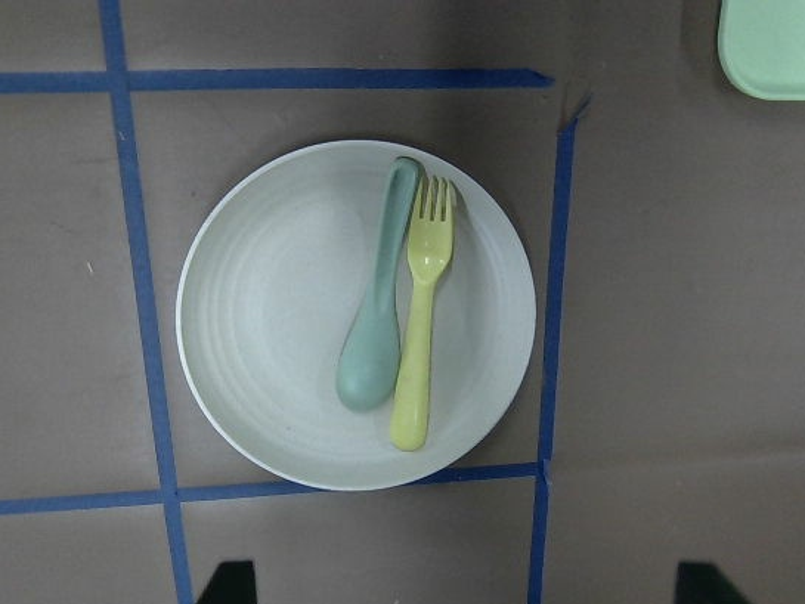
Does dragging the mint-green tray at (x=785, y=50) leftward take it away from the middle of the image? No.
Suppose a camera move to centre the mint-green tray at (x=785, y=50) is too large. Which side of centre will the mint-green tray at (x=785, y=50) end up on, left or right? Left.
